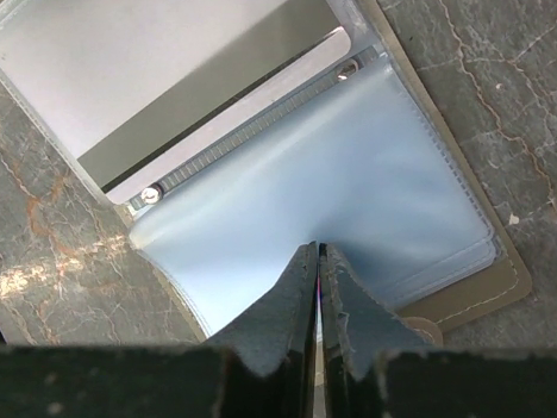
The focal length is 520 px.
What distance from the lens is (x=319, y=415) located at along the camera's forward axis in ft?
0.306

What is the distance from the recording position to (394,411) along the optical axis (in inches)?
1.22

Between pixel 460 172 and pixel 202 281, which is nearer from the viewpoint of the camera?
pixel 460 172

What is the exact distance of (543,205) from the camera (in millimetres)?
133

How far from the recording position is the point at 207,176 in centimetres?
15.2

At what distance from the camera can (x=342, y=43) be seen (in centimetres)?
12.4

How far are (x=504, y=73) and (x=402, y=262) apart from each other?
0.058 m

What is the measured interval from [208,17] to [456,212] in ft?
0.271

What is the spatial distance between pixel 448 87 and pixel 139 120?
8.4 cm

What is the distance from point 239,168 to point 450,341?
82 mm

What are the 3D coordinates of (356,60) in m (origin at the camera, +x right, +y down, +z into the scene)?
(0.020, -0.038, 0.130)

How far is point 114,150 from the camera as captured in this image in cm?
15.0

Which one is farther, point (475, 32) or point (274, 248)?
point (274, 248)

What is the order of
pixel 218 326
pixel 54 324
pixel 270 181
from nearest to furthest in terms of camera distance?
pixel 270 181 < pixel 218 326 < pixel 54 324

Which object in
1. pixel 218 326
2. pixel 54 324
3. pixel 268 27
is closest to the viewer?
pixel 268 27

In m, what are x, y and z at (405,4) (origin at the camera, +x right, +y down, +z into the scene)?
(0.033, -0.053, 0.130)

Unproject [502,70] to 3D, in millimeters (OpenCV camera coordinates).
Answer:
(58, -36, 127)

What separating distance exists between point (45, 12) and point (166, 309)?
99 mm

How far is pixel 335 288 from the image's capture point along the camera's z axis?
10.5cm

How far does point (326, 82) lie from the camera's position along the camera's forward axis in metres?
0.133

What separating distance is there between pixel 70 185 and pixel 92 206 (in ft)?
0.033

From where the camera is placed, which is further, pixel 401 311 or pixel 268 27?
pixel 401 311

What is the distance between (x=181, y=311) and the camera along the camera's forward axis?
18.0cm
